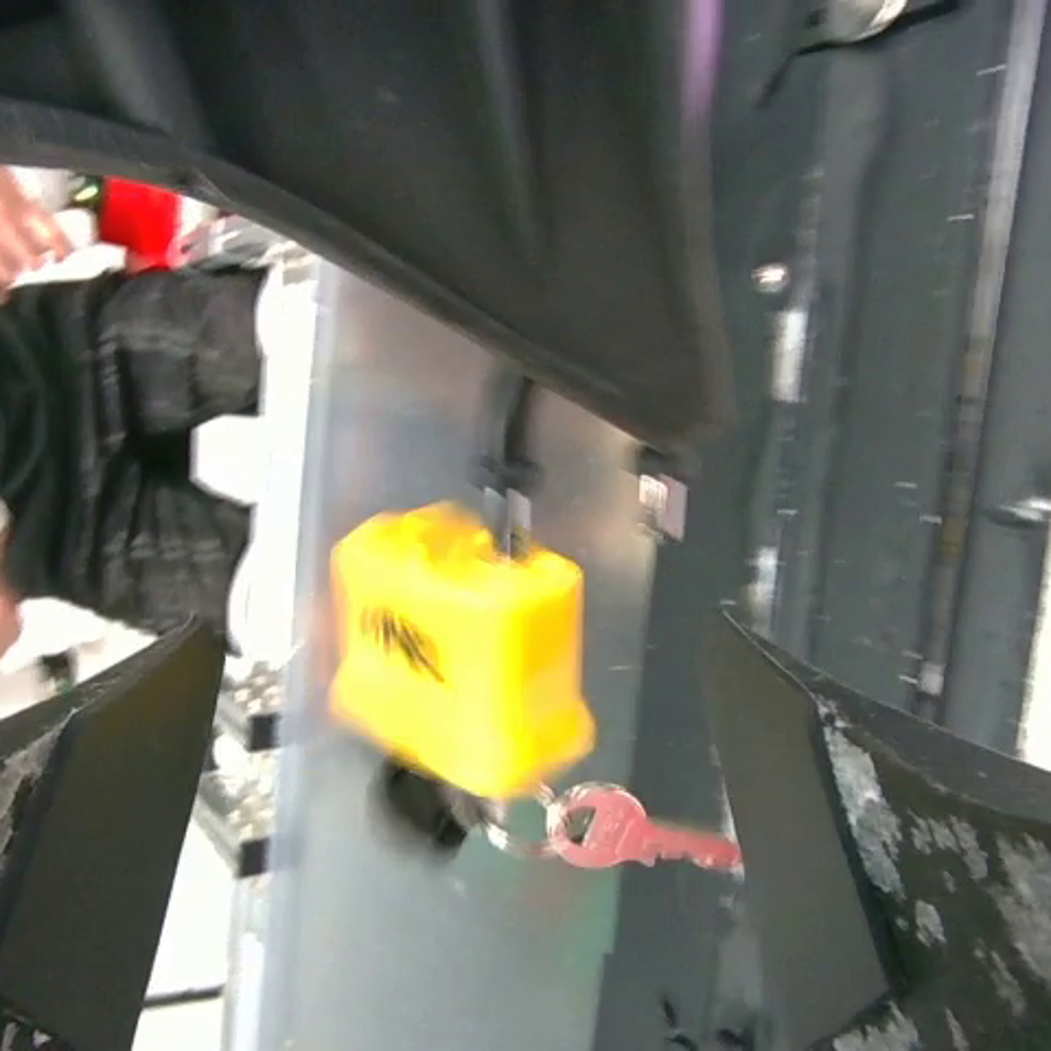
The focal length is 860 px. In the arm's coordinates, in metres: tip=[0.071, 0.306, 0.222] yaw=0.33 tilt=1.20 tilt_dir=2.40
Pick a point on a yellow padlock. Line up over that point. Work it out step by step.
Yellow padlock: pixel (456, 633)
Going straight down, the gripper lands at: (458, 644)
Error right in the image: about 0.011 m
Error up in the image: about 0.002 m
Image right, in the arm's axes = (cos(yaw), sin(yaw)) = (cos(0.33), sin(0.33)) = (0.946, 0.324)
Image up, in the arm's axes = (-sin(yaw), cos(yaw)) = (-0.324, 0.946)
Move = error right * image right + error up * image up = 0.011 * (0.946, 0.324) + 0.002 * (-0.324, 0.946) = (0.010, 0.005) m
New position = tip + move = (0.071, 0.306) + (0.010, 0.005) = (0.081, 0.311) m
Distance to move = sqrt(0.010^2 + 0.005^2) = 0.011 m
Lined up already (within 0.02 m)? 0.011 < 0.02, so yes
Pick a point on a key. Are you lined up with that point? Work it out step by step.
Key: pixel (603, 848)
Going straight down, the gripper lands at: (458, 644)
Error right in the image: about 0.001 m
Error up in the image: about -0.040 m
Image right, in the arm's axes = (cos(yaw), sin(yaw)) = (cos(0.33), sin(0.33)) = (0.946, 0.324)
Image up, in the arm's axes = (-sin(yaw), cos(yaw)) = (-0.324, 0.946)
Move = error right * image right + error up * image up = 0.001 * (0.946, 0.324) + (-0.040) * (-0.324, 0.946) = (0.014, -0.038) m
New position = tip + move = (0.071, 0.306) + (0.014, -0.038) = (0.085, 0.268) m
Distance to move = sqrt(0.014^2 + (-0.038)^2) = 0.040 m
Lined up (within 0.02 m)? 0.040 >= 0.02, so no
